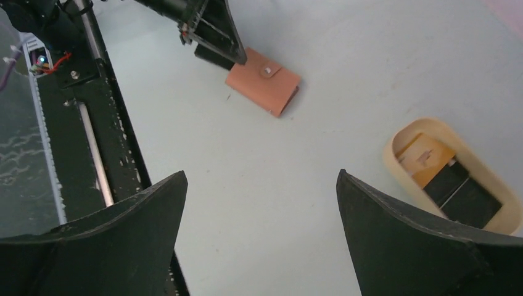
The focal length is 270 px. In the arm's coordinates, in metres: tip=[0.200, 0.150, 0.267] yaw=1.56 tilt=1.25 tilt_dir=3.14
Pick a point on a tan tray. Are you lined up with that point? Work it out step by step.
Tan tray: pixel (504, 224)
Where the gripper would land if lowered straight down: (264, 221)
Gap right in the picture ≈ 0.322 m
Gap up in the picture ≈ -0.009 m
Picture right, in the arm's axes = (cos(yaw), sin(yaw)) = (cos(1.56), sin(1.56)) = (0.011, 1.000)
Picture up, in the arm's axes = (-sin(yaw), cos(yaw)) = (-1.000, 0.011)
Move = gap right × picture right + gap up × picture up = 0.322 × (0.011, 1.000) + (-0.009) × (-1.000, 0.011) = (0.013, 0.322) m
Goal = tip + move = (0.200, 0.150) + (0.013, 0.322) = (0.213, 0.472) m
Length of the move = √(0.013² + 0.322²) = 0.322 m
Lined up (within 0.02 m)? 0.322 ≥ 0.02, so no
